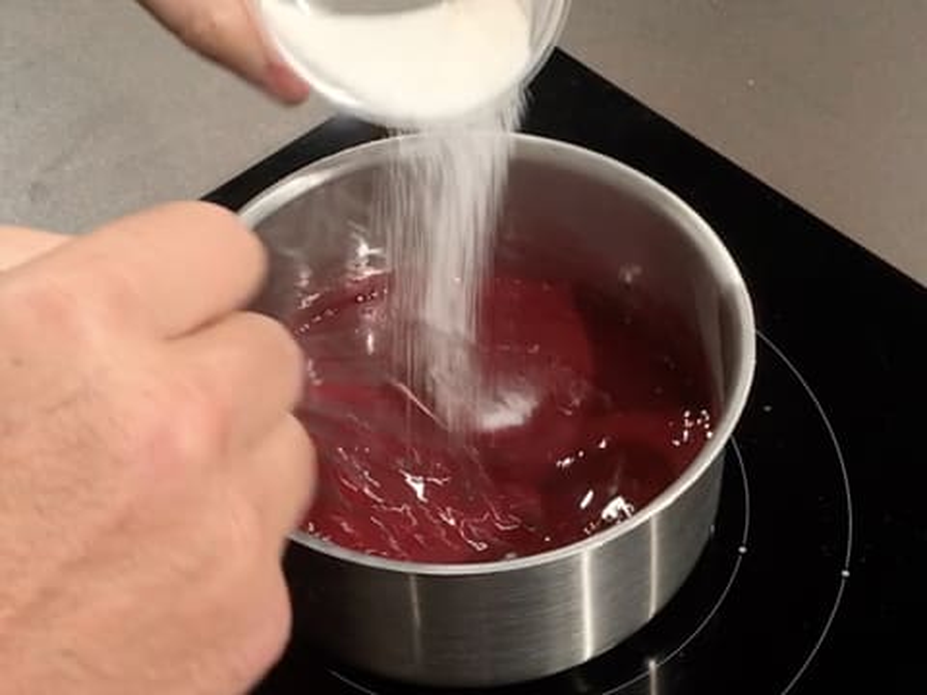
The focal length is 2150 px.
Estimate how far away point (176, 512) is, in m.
0.520
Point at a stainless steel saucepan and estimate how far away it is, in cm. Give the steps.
Position in the image: (562, 580)
Edges: (481, 684), (559, 143)
Span in the image = sqrt((559 - 481)^2 + (684 - 143)^2) = 547 px
Real span: about 16.3 cm
Depth = focal length * real span / span in the image = 2150 * 16.3 / 547 = 64.1 cm
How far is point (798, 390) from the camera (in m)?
0.720
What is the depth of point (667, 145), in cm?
79.1
